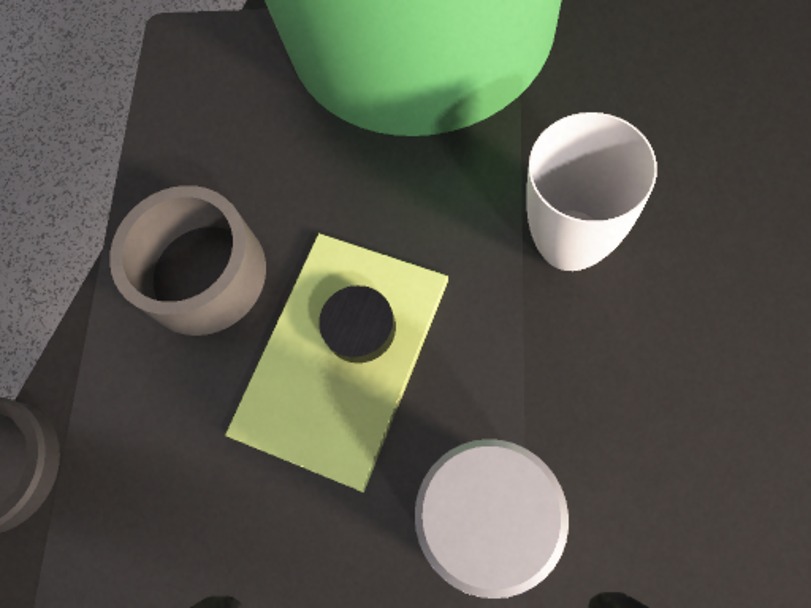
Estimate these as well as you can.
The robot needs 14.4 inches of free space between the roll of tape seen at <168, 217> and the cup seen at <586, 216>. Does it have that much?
No
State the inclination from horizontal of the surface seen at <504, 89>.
About 88 degrees
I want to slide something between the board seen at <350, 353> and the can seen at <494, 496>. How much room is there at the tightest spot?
About 1.7 inches
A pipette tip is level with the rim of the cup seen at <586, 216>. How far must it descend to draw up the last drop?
About 4.0 inches
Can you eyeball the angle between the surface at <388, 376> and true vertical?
About 90 degrees
